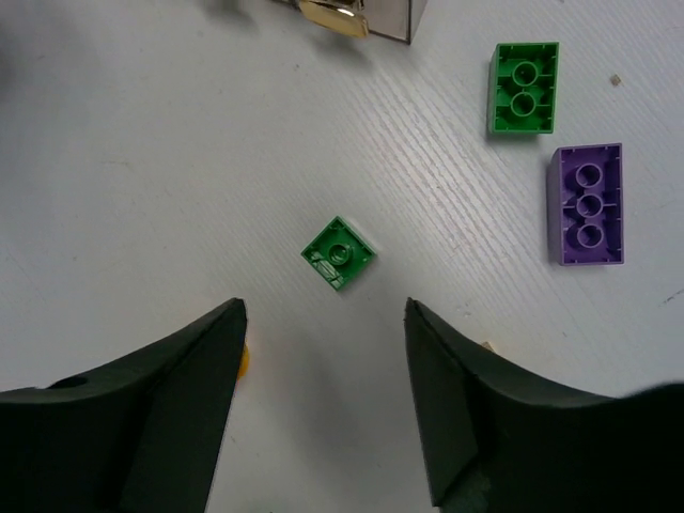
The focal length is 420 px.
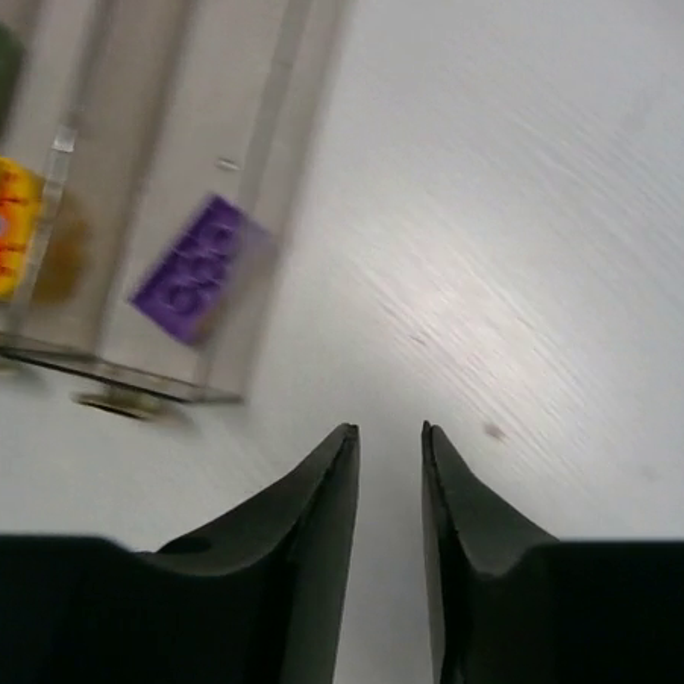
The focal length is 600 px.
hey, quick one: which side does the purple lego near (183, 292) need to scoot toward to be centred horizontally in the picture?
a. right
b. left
a
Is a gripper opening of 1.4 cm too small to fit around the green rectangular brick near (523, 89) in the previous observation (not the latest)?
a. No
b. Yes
b
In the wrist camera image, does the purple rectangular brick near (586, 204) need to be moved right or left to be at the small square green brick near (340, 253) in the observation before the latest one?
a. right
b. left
b
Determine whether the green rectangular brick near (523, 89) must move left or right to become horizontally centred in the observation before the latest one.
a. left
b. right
a
